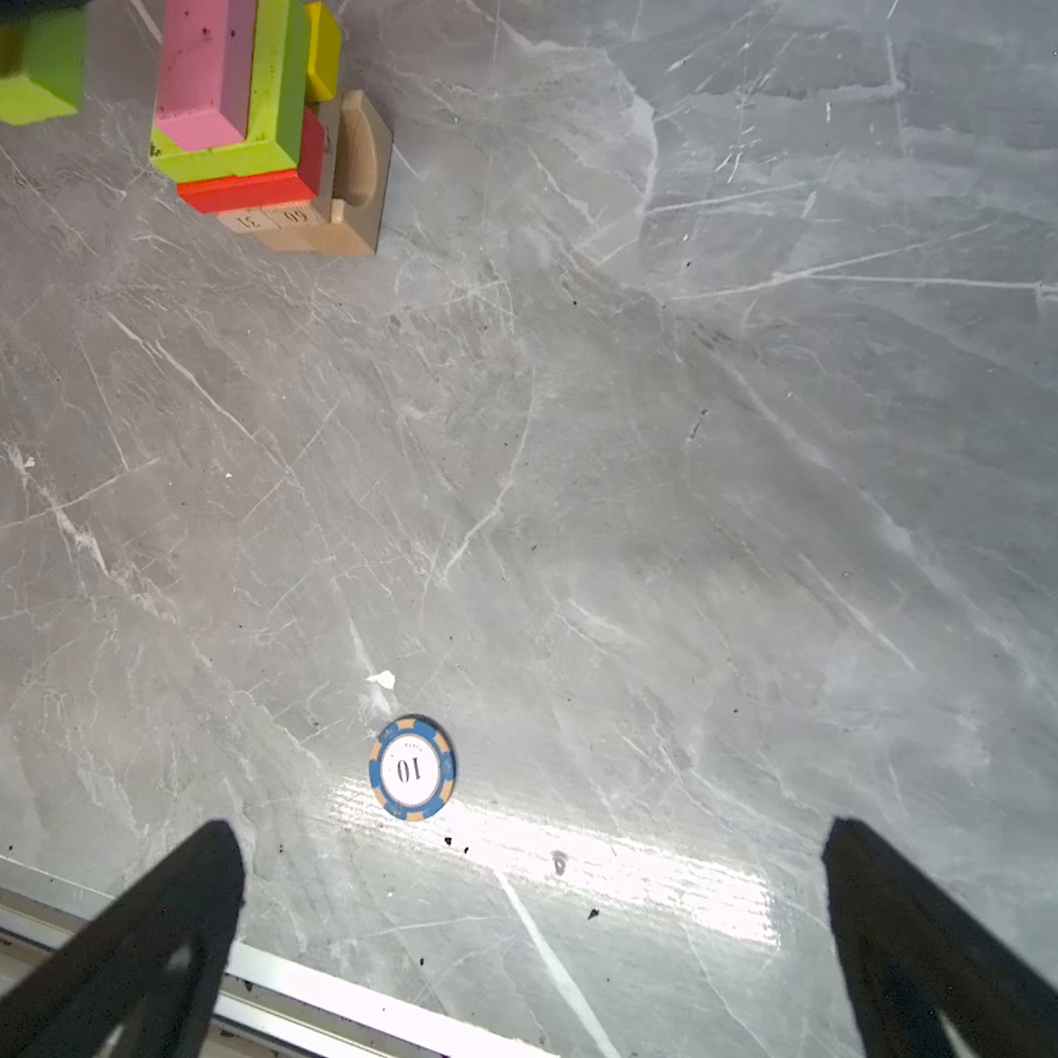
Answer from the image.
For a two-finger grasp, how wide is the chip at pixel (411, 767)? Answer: Roughly 4.1 centimeters
